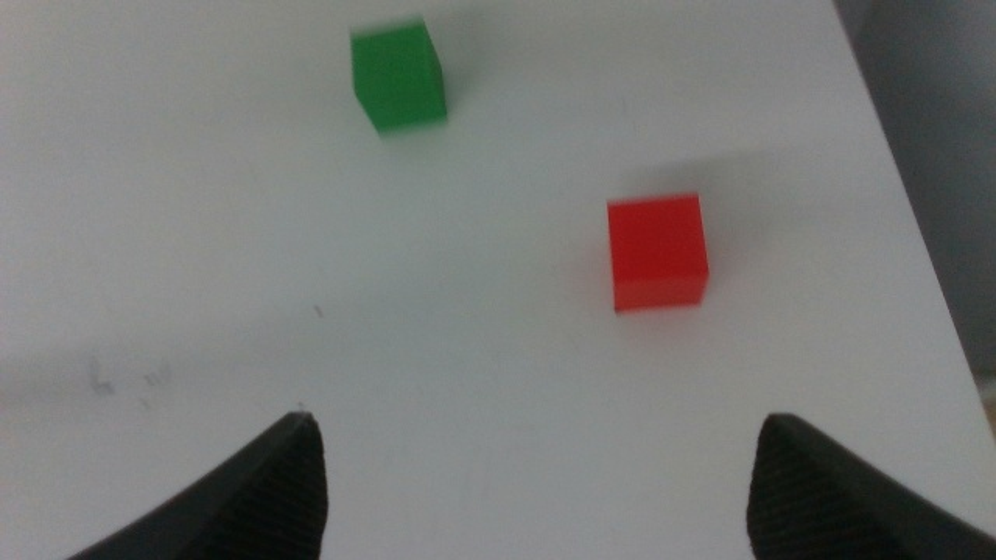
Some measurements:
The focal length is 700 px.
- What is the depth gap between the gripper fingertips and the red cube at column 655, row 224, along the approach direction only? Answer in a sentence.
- The forward distance from the fingertips along the approach axis to the red cube at column 655, row 224 is 261 mm.
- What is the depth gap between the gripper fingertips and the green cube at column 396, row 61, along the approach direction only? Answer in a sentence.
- The forward distance from the fingertips along the approach axis to the green cube at column 396, row 61 is 367 mm.
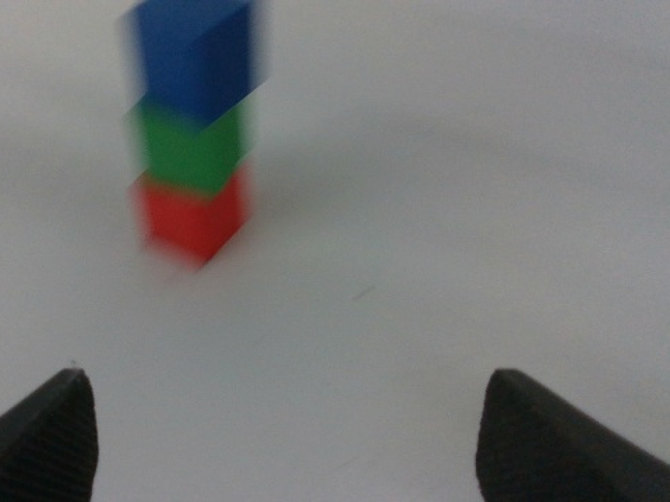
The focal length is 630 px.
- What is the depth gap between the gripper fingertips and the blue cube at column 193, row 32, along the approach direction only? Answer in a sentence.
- The forward distance from the fingertips along the approach axis to the blue cube at column 193, row 32 is 224 mm.
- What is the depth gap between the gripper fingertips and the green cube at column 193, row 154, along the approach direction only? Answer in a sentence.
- The forward distance from the fingertips along the approach axis to the green cube at column 193, row 154 is 244 mm.
